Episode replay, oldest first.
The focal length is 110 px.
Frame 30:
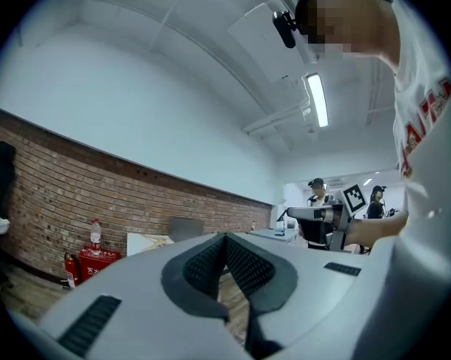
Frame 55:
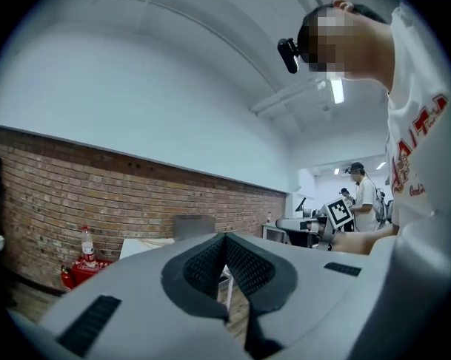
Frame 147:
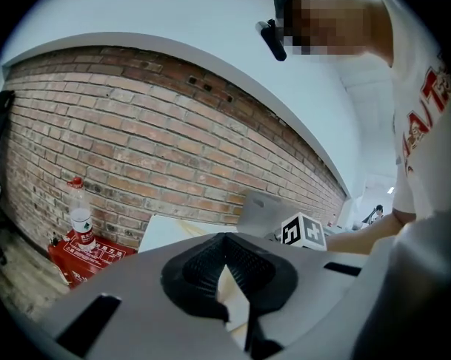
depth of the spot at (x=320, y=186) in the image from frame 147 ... 3.3 ft
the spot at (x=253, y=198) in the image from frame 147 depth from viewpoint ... 1.7 ft
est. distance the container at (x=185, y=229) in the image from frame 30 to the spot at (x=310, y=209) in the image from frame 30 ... 3.7 ft
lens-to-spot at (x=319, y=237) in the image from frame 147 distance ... 0.5 ft
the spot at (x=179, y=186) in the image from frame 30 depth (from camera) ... 4.3 ft
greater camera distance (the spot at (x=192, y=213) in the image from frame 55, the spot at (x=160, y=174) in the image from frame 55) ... The spot at (x=192, y=213) in the image from frame 55
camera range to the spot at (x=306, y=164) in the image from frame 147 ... 2.6 ft
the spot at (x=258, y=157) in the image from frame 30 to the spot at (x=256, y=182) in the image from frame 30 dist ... 2.0 ft
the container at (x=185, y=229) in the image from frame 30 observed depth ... 3.5 ft
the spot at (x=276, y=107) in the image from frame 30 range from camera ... 6.5 ft
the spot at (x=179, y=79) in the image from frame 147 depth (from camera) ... 1.2 ft
